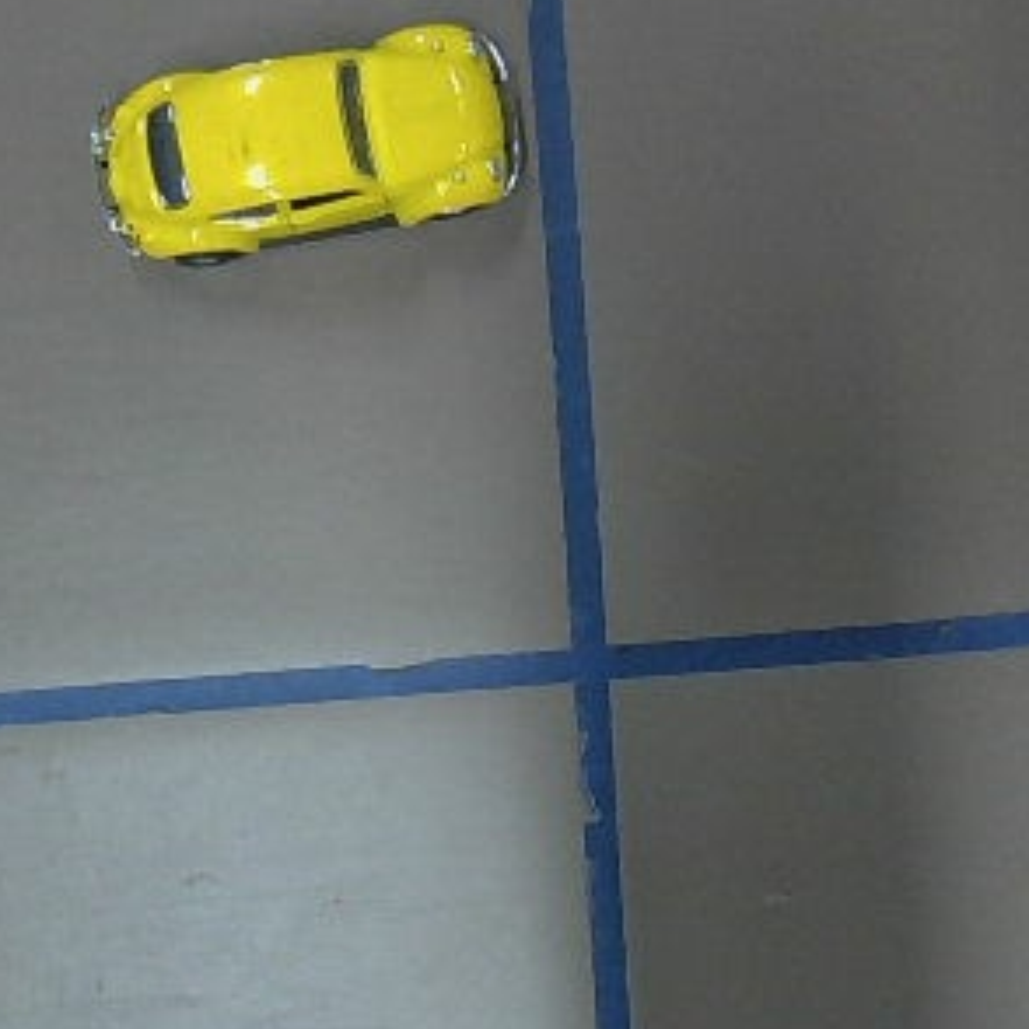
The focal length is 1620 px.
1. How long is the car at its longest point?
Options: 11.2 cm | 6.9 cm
11.2 cm
